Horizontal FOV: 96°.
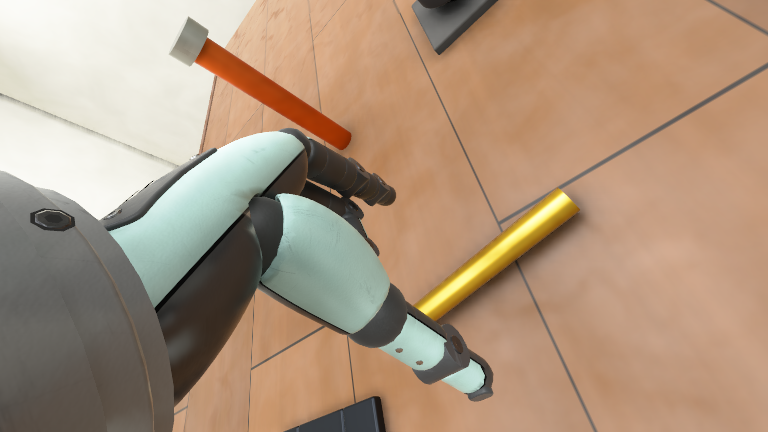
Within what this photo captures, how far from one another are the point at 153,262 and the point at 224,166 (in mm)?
31

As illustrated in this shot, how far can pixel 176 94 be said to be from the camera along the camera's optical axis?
2.70 meters

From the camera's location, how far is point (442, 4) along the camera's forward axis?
289 millimetres

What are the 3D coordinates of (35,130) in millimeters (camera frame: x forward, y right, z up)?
(2519, -2520, 618)

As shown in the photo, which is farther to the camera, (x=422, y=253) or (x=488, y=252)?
(x=422, y=253)

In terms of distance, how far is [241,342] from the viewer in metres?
0.37

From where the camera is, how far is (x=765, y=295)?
12.5 centimetres

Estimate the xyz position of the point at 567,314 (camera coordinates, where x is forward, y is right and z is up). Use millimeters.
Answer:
(167, 88, -47)

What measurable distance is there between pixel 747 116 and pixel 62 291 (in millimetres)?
221

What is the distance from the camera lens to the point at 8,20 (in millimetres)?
2143

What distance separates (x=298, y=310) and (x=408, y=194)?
0.643 feet

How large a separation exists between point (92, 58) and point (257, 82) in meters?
2.99

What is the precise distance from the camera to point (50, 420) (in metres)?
0.03

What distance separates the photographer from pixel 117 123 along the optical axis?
9.184ft

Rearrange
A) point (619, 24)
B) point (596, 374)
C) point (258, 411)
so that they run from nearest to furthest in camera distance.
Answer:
point (596, 374) < point (619, 24) < point (258, 411)

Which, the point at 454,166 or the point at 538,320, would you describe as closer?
the point at 538,320

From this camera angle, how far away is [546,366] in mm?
165

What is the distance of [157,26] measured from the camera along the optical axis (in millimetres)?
2312

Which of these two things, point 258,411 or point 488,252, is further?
point 258,411

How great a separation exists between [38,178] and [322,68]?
2.96 metres

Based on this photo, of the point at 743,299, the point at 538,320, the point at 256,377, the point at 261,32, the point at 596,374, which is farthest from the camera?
the point at 261,32

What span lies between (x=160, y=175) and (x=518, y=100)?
11.519ft

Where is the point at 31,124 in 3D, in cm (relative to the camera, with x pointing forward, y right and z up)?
(252.1, -255.1, 66.2)
